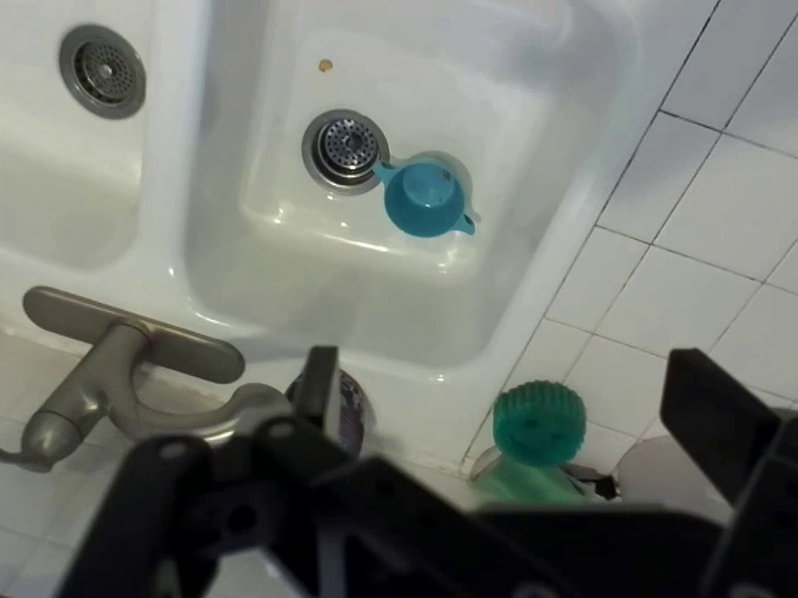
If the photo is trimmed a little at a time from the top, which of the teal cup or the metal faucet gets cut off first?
The teal cup.
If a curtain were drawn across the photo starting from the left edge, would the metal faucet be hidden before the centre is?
Yes.
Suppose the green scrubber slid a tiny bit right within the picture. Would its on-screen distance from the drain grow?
Yes.
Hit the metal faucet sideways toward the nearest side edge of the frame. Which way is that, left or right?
Left.
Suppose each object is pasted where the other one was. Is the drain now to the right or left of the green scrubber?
Right.
